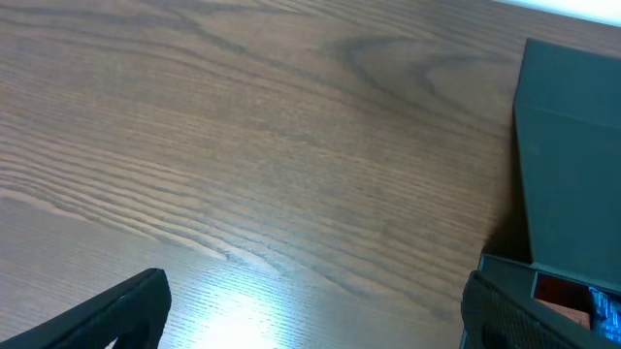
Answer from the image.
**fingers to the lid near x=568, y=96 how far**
38.8 centimeters

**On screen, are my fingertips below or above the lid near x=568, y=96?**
below

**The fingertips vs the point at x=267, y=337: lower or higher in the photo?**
higher

